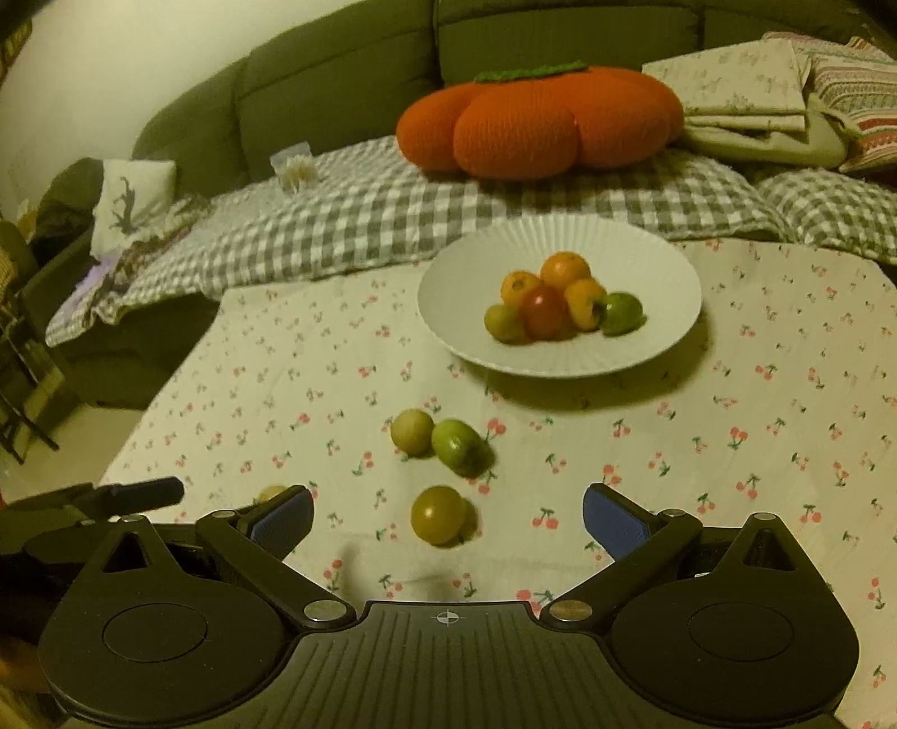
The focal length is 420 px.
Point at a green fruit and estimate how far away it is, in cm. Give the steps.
Location: (412, 426)
Endpoints: (407, 453), (415, 409)
Apparent size = sqrt((415 - 407)^2 + (453 - 409)^2) = 45 px
Real size ≈ 2.7 cm
Distance = focal length * real size / apparent size = 420 * 2.7 / 45 = 25.2 cm
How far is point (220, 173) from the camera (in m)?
0.936
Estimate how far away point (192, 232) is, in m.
0.766
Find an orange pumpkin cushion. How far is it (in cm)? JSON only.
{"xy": [596, 117], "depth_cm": 32.4}
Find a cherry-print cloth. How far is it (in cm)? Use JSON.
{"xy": [771, 408], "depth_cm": 20.7}
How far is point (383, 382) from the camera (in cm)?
31.3
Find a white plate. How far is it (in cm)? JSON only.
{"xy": [462, 282], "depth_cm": 32.9}
